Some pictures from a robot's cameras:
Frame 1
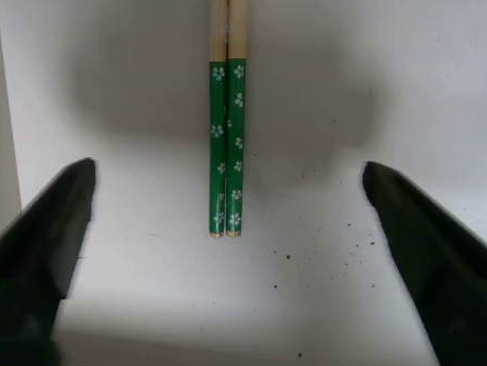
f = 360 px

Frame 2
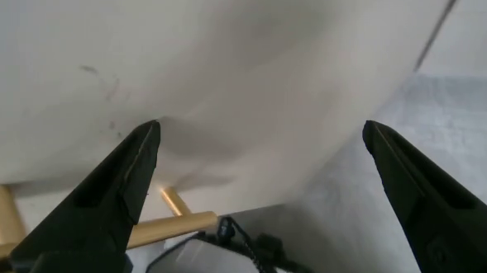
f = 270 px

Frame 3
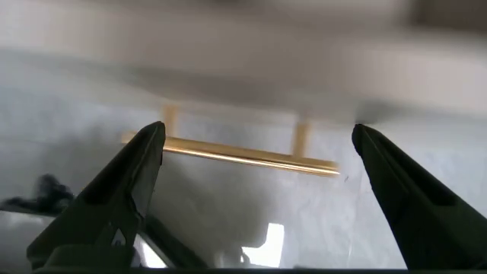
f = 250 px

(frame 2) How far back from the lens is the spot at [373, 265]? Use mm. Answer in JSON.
{"estimate_mm": 622}
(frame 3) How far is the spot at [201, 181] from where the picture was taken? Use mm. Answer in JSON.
{"estimate_mm": 591}
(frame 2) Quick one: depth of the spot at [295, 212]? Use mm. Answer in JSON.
{"estimate_mm": 716}
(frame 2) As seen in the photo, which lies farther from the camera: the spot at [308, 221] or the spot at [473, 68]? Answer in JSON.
{"estimate": "spot at [308, 221]"}
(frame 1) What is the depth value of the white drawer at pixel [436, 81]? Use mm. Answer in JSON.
{"estimate_mm": 143}
